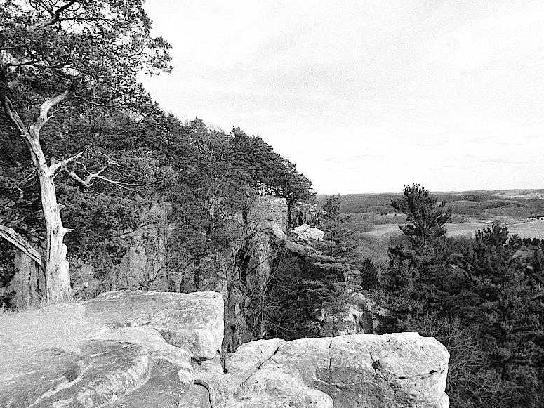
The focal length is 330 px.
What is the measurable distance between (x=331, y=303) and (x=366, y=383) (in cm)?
1347

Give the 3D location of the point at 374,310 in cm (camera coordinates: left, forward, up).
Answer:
(-719, 2166, -732)

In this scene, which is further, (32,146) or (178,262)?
(178,262)

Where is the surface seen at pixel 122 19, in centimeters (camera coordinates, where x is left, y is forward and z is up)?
(389, 927, 496)

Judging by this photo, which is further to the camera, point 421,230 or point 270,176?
point 270,176

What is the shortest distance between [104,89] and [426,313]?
18214mm

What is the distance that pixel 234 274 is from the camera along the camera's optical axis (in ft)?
70.7

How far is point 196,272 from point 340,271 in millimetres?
8586

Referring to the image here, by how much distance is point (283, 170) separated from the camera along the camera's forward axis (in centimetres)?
3014

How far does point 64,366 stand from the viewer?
4749 millimetres

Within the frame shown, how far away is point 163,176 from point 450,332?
1614cm

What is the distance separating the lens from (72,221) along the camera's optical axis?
38.6ft

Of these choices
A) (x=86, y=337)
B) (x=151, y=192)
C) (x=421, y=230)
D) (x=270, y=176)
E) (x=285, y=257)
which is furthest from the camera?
(x=270, y=176)

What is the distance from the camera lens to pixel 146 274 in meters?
17.2

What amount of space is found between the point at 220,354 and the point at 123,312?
2627 millimetres

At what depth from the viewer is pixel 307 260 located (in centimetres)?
2205

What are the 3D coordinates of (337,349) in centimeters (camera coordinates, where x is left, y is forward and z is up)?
(-170, 805, -363)

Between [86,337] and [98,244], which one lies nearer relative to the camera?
[86,337]

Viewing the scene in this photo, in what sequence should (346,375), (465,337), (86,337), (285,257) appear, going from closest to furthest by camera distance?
(86,337) < (346,375) < (465,337) < (285,257)

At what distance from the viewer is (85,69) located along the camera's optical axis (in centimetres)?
889

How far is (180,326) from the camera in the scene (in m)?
7.07

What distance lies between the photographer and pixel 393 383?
285 inches

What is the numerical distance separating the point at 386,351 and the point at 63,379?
6401 mm
